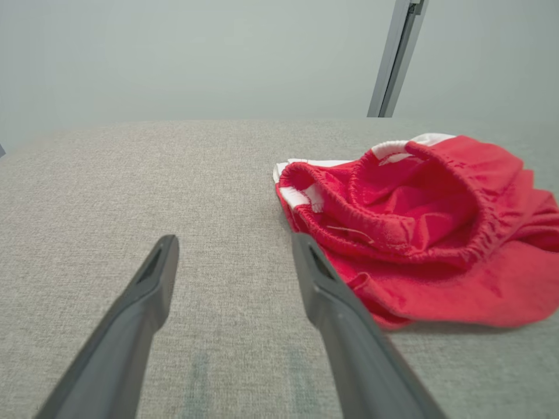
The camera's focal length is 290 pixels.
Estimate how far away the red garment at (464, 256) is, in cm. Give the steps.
Actual size ≈ 12.8 cm
Opposite edges: (368, 151), (525, 323)
Size in pixels = √((525 − 368)² + (323 − 151)²) = 233 px
Distance from the camera = focal length × actual size / size in pixels = 290 × 12.8 / 233 = 15.9 cm
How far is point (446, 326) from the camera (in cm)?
15.5
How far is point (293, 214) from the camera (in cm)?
20.1
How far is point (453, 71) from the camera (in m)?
0.619
